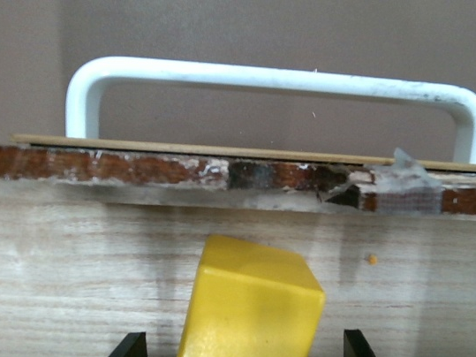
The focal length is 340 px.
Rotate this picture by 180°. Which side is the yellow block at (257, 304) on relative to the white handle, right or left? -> left
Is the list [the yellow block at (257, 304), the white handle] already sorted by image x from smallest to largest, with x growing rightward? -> no
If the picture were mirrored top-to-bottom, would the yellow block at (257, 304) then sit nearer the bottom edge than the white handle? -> no
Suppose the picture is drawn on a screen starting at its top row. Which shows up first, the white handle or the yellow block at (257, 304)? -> the white handle
